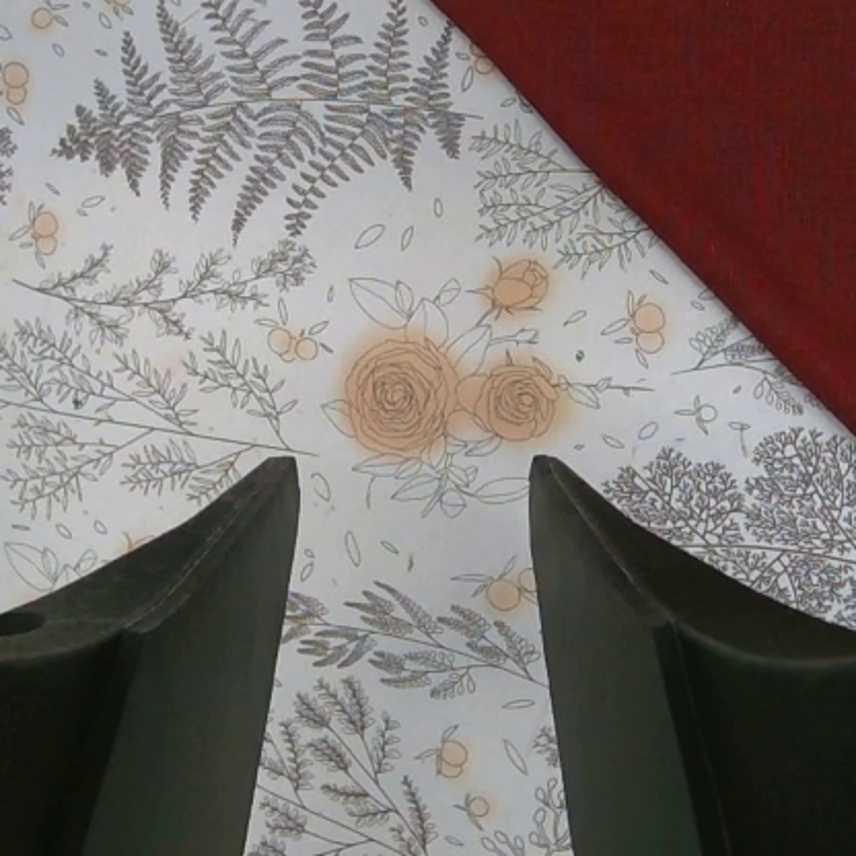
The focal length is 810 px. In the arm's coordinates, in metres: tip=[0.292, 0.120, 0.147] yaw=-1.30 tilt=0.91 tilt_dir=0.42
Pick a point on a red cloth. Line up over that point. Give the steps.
Red cloth: at (813, 64)
Going straight down, the gripper lands at: (488, 434)
Offset right in the picture ≈ 0.105 m
Offset up in the picture ≈ 0.120 m
Picture right, in the arm's axes = (cos(yaw), sin(yaw)) = (cos(-1.30), sin(-1.30)) = (0.267, -0.964)
Picture up, in the arm's axes = (-sin(yaw), cos(yaw)) = (0.964, 0.267)
Move = offset right × picture right + offset up × picture up = 0.105 × (0.267, -0.964) + 0.120 × (0.964, 0.267) = (0.144, -0.069) m
Goal = tip + move = (0.292, 0.120) + (0.144, -0.069) = (0.436, 0.051) m
Distance to move = √(0.144² + (-0.069)²) = 0.160 m
Lined up before moving (within 0.02 m)? 0.160 ≥ 0.02, so no
